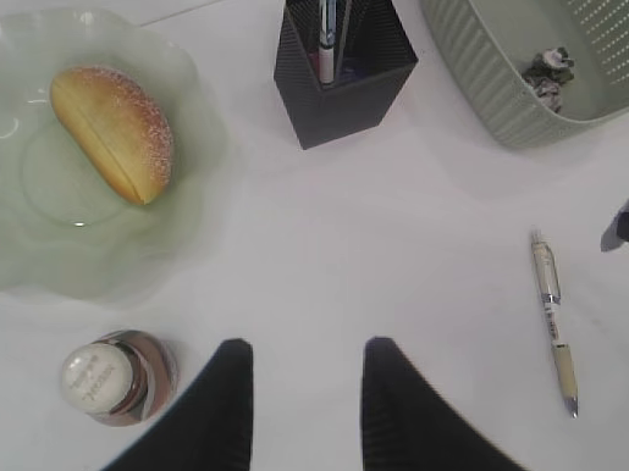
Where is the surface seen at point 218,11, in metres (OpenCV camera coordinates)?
(-0.083, -0.192, 0.513)

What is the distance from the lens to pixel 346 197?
19.29 inches

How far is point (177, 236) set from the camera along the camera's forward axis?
42.0 cm

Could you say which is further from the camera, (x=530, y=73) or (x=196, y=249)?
(x=530, y=73)

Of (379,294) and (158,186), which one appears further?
(379,294)

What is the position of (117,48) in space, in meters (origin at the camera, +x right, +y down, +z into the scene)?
(-0.148, -0.141, 0.449)

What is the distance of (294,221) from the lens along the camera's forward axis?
1.572ft

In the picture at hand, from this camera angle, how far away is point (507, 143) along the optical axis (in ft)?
1.662

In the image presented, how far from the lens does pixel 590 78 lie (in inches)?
21.38

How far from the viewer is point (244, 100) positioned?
0.498m

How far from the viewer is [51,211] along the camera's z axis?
451 mm

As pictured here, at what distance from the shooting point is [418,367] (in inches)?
18.37

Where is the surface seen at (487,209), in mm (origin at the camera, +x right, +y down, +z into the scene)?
(144, -22, 504)

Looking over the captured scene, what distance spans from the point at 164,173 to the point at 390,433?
1.201 ft

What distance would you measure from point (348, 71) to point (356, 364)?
23.5cm

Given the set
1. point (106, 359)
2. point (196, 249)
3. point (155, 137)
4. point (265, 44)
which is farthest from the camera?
point (265, 44)

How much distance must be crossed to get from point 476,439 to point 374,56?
0.414 meters

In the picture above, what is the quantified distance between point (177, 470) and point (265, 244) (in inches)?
15.68

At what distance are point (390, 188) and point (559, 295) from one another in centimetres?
16.0

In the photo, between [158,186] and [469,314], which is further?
[469,314]

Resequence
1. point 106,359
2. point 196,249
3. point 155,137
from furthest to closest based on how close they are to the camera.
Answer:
point 196,249
point 155,137
point 106,359

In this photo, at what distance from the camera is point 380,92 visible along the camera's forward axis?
0.430m

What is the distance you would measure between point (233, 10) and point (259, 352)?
0.952ft
